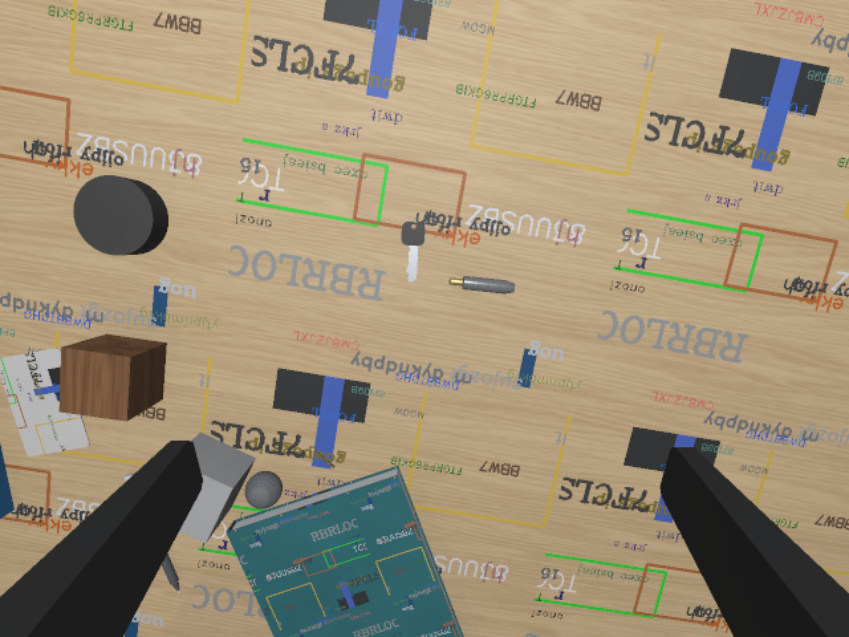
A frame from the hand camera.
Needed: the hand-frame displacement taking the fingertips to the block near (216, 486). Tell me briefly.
15.8 cm left, 18.8 cm down and 18.1 cm forward, gripper frame.

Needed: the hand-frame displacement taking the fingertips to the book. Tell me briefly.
7.1 cm left, 28.3 cm down and 19.0 cm forward, gripper frame.

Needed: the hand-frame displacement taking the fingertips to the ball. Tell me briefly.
13.2 cm left, 21.0 cm down and 19.9 cm forward, gripper frame.

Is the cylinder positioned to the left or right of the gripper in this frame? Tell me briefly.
Confirmed: left.

